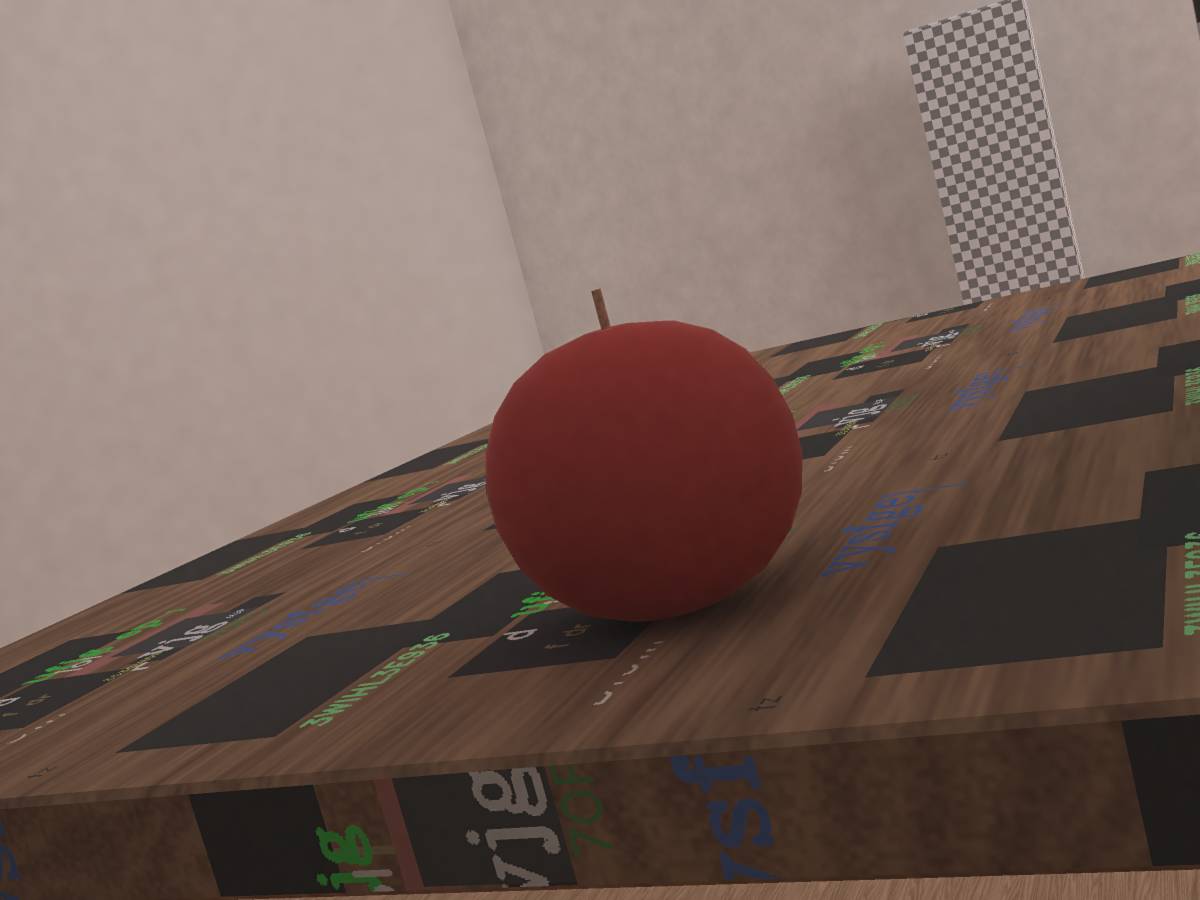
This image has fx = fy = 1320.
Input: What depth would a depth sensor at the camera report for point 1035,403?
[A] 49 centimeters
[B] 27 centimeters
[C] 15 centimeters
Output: A
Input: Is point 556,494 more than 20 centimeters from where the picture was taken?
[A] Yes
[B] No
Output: A
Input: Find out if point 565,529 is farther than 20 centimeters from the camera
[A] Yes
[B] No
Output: A
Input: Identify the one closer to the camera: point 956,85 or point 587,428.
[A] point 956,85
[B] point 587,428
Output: B
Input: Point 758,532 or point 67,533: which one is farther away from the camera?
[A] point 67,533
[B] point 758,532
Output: A
